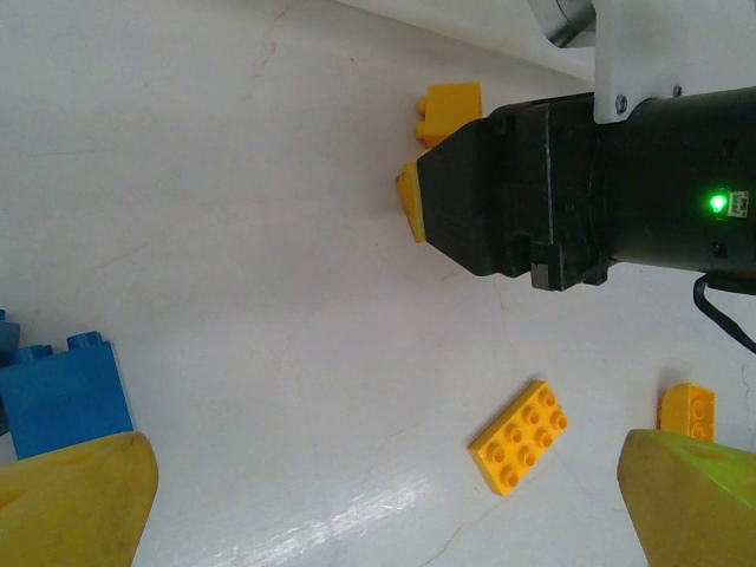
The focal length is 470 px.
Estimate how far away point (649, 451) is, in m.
0.084
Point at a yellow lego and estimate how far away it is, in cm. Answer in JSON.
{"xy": [510, 445], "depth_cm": 25.6}
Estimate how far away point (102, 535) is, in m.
0.079
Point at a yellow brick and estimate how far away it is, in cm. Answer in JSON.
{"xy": [447, 106], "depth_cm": 25.3}
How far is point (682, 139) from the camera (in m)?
0.133
